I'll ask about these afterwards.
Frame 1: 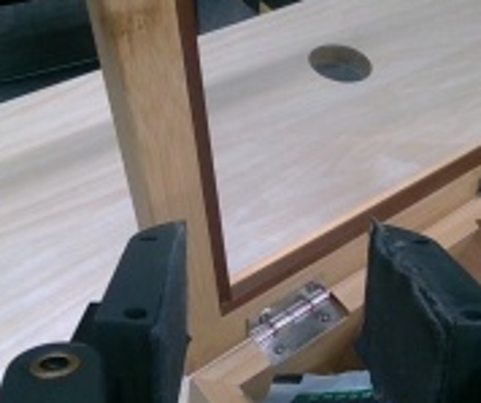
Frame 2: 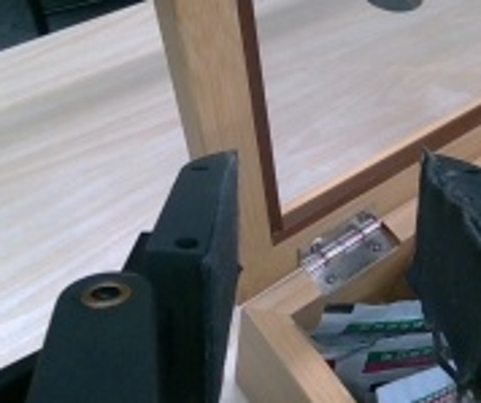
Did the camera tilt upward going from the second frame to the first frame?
yes
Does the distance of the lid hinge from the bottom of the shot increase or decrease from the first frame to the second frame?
increase
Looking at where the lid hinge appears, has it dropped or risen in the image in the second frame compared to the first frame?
risen
